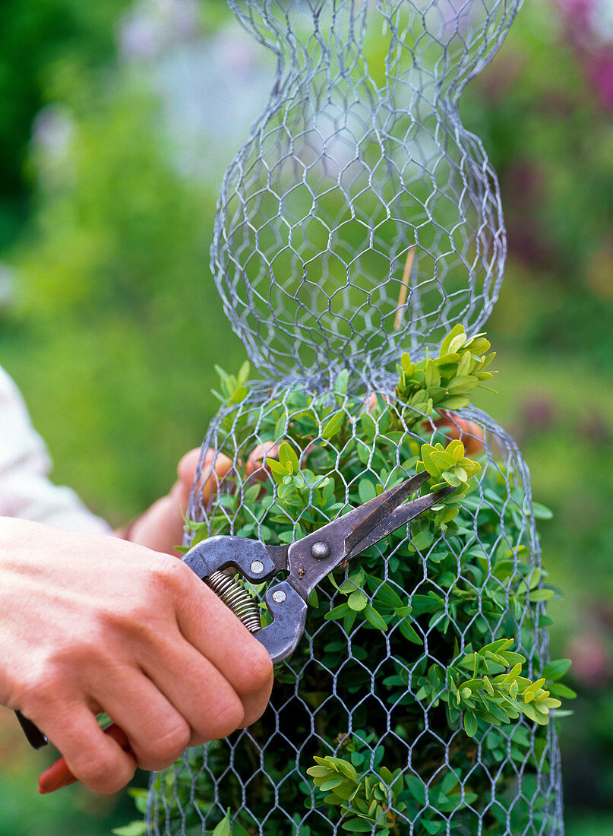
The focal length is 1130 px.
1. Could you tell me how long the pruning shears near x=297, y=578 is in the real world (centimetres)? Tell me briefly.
It's 17.8 cm long.
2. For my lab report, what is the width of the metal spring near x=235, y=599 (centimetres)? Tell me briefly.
Best guess: 0.9 cm.
